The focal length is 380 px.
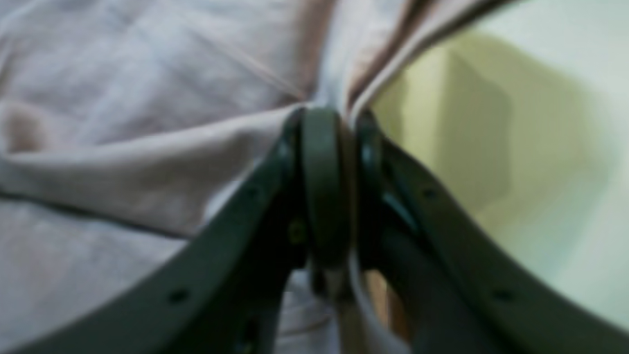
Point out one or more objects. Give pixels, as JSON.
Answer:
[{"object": "t-shirt", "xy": [107, 109]}]

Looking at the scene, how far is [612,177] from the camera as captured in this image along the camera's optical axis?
0.523 feet

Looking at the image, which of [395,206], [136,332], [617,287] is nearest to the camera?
[136,332]

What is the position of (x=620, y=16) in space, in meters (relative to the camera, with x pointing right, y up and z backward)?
(0.145, 0.076, -0.166)

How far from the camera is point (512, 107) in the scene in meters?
0.16

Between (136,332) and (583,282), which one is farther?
(583,282)

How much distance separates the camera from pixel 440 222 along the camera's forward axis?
2.85 inches

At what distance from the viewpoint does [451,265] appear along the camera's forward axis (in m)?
0.06

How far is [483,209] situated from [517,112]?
47 millimetres

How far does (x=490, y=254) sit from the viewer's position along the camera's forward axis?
0.07 metres

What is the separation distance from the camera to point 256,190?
0.284 feet

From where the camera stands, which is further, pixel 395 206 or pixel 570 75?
pixel 570 75

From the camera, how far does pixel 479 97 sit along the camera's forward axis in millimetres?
165

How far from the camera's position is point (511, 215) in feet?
0.52

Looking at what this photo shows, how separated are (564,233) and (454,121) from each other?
6.8 cm

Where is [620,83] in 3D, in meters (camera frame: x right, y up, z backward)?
(0.141, 0.043, -0.163)

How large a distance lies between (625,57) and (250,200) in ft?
0.62

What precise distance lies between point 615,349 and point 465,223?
3.1cm
